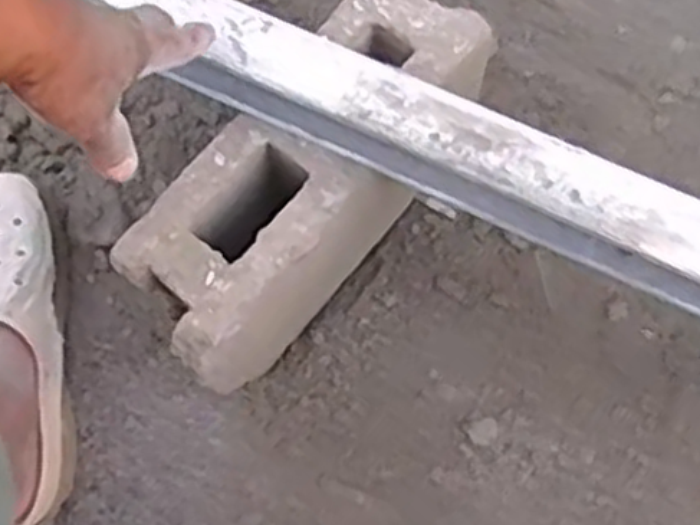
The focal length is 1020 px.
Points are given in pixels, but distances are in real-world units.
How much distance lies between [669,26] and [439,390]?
1.233 feet

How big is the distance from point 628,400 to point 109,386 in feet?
1.334

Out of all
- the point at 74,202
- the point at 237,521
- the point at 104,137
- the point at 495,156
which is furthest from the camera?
the point at 74,202

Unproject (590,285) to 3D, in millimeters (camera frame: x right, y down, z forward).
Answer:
(191, 17, 825)

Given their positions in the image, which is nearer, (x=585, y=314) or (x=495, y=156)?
(x=495, y=156)

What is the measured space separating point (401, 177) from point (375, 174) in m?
0.021

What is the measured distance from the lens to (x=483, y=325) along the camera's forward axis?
0.810 meters

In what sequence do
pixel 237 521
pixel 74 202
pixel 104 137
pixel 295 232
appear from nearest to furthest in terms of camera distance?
pixel 104 137
pixel 295 232
pixel 237 521
pixel 74 202

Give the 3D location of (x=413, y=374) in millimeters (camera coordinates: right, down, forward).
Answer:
(48, 86, 806)

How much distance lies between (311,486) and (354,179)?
0.261 metres

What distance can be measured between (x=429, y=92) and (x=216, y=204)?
164mm

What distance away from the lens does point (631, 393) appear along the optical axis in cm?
79.9

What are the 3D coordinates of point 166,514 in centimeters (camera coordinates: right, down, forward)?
(-14.1, 19.0, 79.1)

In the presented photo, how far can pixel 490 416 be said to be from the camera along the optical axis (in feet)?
2.610

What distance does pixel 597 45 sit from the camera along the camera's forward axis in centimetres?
87.4

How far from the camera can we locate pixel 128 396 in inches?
32.45

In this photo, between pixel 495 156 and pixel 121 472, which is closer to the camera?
pixel 495 156

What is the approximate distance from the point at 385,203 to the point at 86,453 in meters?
0.305

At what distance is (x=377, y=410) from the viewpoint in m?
0.801

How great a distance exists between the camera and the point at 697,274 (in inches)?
22.11

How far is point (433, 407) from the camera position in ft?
2.616

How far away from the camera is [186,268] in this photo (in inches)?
25.57

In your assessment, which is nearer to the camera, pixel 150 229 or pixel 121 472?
pixel 150 229
